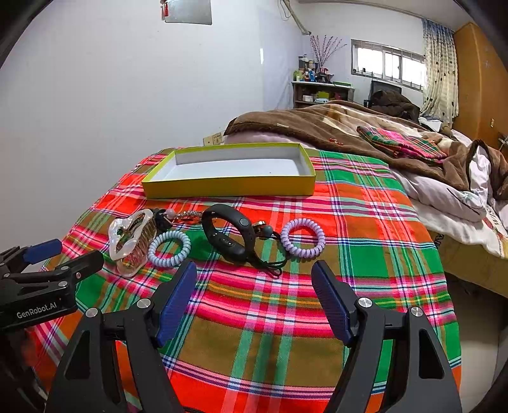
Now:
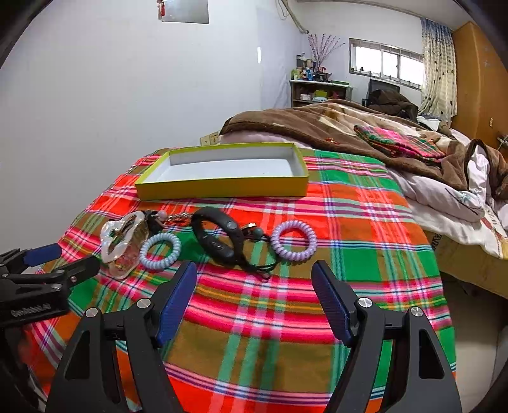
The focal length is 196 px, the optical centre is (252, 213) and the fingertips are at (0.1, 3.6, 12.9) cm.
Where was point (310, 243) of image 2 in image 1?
[319, 240]
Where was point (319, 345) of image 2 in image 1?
[330, 339]
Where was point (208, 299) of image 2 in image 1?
[219, 295]
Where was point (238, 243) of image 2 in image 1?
[250, 240]
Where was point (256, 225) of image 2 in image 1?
[265, 223]
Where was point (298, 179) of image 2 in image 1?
[305, 178]
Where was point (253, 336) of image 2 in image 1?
[266, 331]
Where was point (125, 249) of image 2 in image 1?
[134, 247]
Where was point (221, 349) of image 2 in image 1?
[234, 346]
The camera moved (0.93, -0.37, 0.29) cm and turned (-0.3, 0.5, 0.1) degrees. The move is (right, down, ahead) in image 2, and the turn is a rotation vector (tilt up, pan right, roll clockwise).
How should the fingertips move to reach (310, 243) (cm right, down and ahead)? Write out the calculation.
Same point in image 1: (319, 240)
Lens distortion: small
Corrected for the turn = (319, 240) rotated by (0.3, -0.5, -0.1) degrees = (317, 239)
Shift in x = 317 − 310 = 7 px, too small to triangulate
Estimated depth ≈ 20.3 cm
Right of the camera ≈ 6.3 cm
Down from the camera ≈ 3.2 cm
From the fingertips = (right, down, depth) − fingertips = (6.3, 3.2, 20.3) − (0.1, 3.6, 12.9) = (6.2, -0.4, 7.4) cm
Would closing now pinch that exact spot? no
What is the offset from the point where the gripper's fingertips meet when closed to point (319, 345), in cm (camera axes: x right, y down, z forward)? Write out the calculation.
Same point in image 1: (330, 339)
Lens distortion: too large to triangulate
Estimated depth ≈ 12.2 cm
Right of the camera ≈ 5.3 cm
Down from the camera ≈ 10.4 cm
From the fingertips = (right, down, depth) − fingertips = (5.3, 10.4, 12.2) − (0.1, 3.6, 12.9) = (5.2, 6.8, -0.7) cm
Would closing now pinch that exact spot? no
